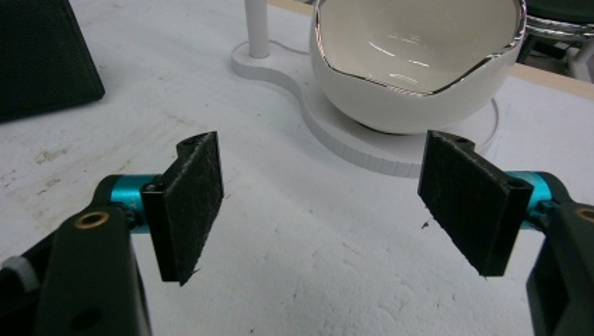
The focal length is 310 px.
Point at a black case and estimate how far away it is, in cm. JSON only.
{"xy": [41, 60], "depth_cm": 24.1}
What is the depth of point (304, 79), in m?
0.28
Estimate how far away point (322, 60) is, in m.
0.19
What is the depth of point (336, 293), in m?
0.17
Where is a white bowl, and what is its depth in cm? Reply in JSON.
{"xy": [413, 63], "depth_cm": 25.5}
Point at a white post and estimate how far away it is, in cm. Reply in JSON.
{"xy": [255, 24], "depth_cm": 28.3}
